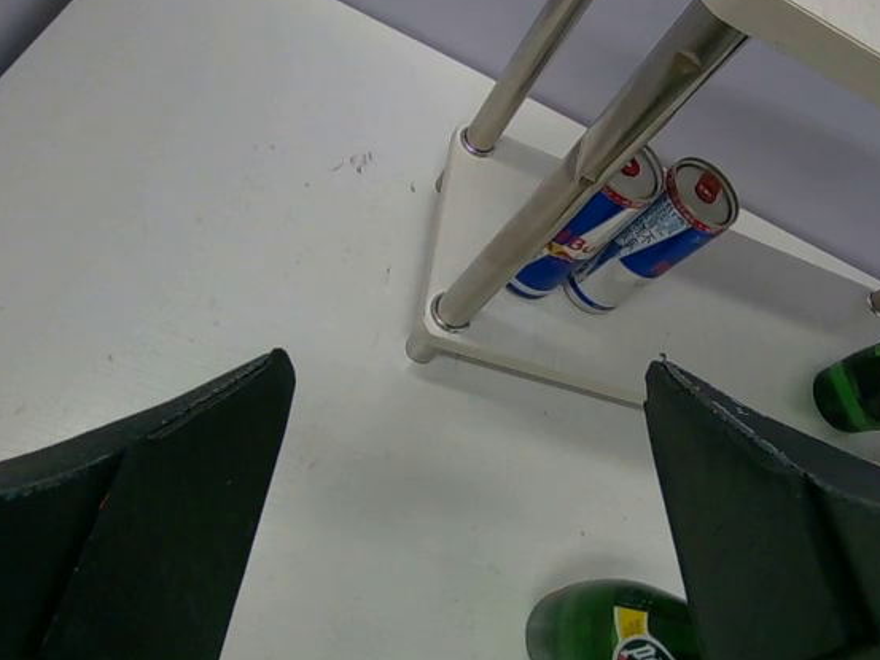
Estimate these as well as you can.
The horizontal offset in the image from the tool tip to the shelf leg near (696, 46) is 7.9 centimetres right.
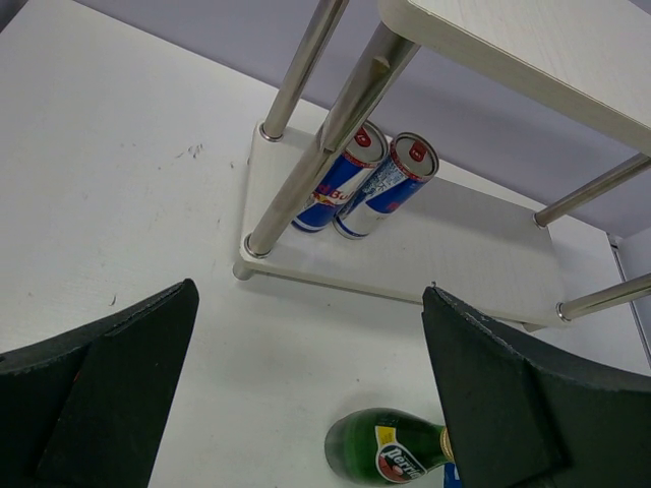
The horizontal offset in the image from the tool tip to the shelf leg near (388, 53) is 3.9 centimetres right.
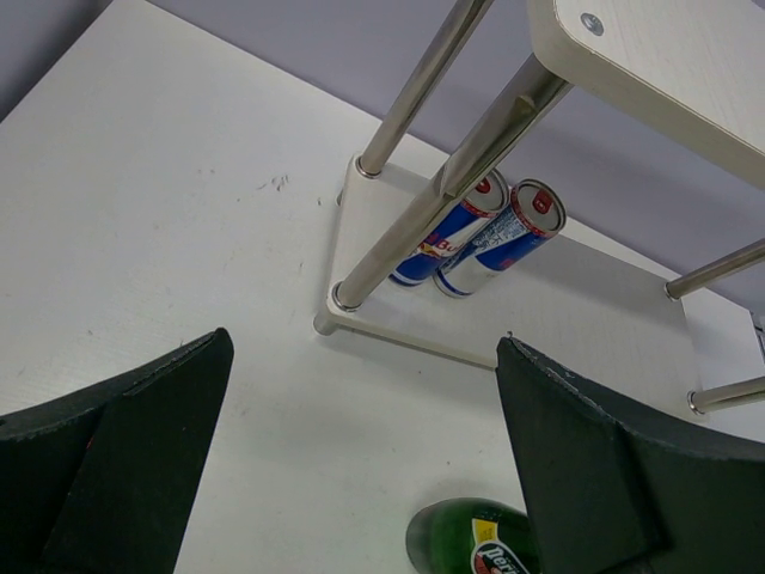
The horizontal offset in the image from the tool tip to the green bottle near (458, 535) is 6.5 centimetres right.
